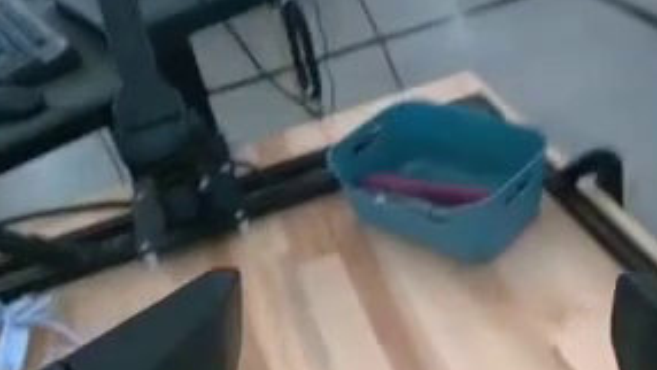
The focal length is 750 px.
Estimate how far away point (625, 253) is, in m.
0.668
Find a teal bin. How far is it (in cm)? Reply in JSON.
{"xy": [442, 180], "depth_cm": 81.6}
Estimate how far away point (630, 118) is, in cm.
249.1
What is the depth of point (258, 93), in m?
3.095
